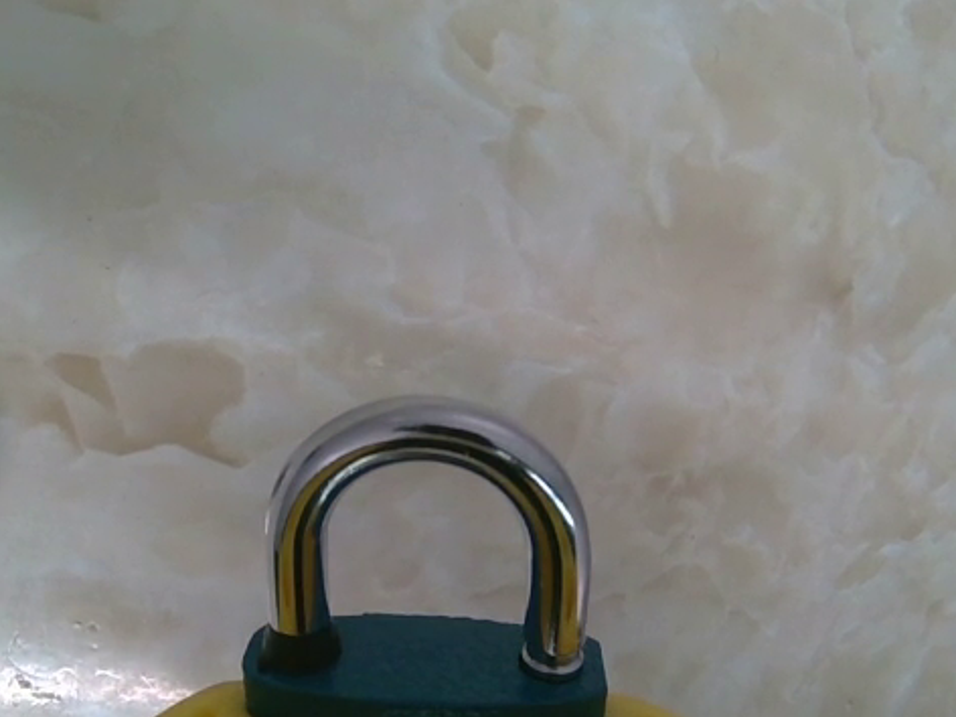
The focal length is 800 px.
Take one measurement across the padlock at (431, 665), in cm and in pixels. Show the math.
True size ≈ 3.7 cm
Edges: (244, 665), (602, 665)
Size in the image = 602 - 244 = 358 px
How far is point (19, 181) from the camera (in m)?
0.152
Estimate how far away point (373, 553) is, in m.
0.209
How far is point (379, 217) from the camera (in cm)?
18.6
